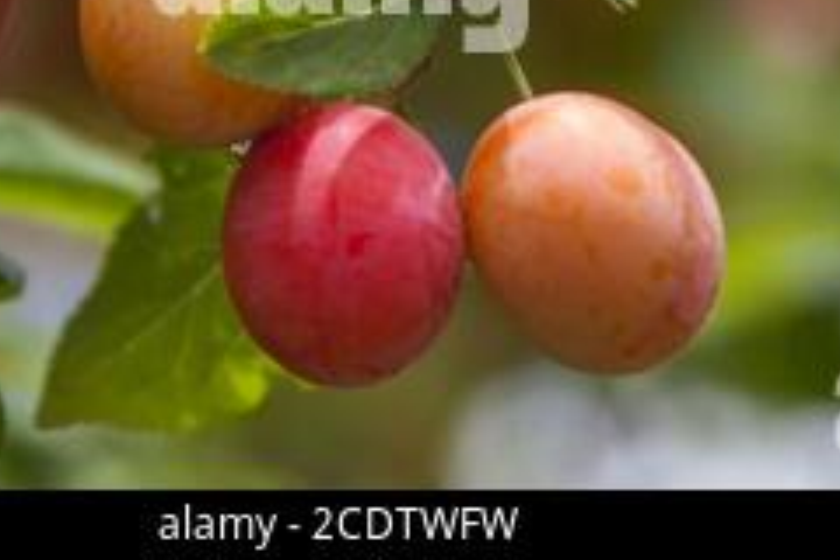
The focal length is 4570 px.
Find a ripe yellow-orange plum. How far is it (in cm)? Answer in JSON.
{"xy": [593, 232], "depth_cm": 55.6}
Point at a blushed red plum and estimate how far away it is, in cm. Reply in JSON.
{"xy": [344, 243], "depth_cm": 54.9}
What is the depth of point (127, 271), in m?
0.656
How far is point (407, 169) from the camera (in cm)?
55.3
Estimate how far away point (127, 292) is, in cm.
65.6
